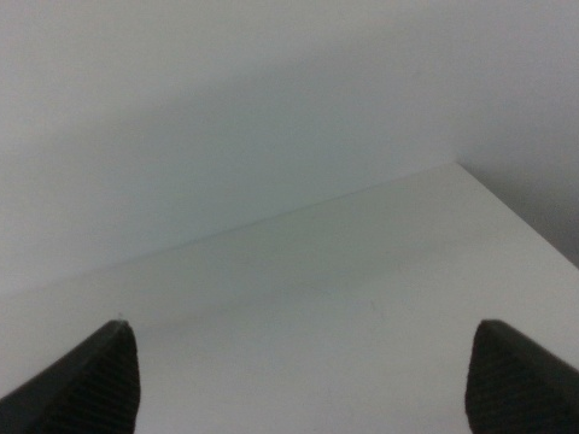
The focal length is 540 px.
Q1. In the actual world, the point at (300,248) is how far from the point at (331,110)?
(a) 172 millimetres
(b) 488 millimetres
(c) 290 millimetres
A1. (a)

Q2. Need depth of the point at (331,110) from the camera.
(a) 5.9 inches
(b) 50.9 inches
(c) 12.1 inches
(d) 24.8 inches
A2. (d)

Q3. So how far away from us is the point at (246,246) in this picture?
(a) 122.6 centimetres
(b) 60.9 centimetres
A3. (b)

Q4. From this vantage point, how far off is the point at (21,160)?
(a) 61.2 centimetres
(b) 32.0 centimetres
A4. (a)

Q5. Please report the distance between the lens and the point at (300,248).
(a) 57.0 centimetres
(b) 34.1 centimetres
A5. (a)

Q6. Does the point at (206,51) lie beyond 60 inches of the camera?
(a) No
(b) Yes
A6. (a)

